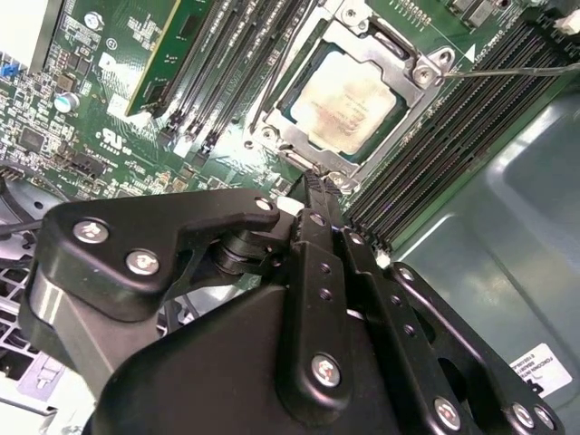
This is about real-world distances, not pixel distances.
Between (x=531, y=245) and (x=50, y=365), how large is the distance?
10.33 inches

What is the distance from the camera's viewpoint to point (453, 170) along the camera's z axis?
0.206 metres

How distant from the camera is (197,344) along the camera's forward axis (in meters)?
0.063

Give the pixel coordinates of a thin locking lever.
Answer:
(535, 71)

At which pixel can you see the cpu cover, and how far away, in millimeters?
(410,93), 179 millimeters

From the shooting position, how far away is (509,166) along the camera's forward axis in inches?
7.75

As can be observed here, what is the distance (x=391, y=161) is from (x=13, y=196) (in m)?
0.234

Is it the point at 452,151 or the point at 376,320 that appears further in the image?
the point at 452,151

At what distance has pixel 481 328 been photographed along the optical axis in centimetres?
16.0

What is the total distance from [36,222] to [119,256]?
0.602 feet

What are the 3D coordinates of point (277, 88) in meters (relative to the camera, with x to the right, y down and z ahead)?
(-0.005, -0.064, 0.181)

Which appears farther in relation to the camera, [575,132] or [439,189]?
[439,189]

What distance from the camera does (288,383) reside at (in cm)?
6.0

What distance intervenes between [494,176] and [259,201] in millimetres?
151

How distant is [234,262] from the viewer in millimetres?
107

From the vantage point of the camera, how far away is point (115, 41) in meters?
0.173

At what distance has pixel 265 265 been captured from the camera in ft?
0.371

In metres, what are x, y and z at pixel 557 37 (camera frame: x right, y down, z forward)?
(0.123, -0.082, 0.163)

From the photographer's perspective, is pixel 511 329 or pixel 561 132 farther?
pixel 561 132
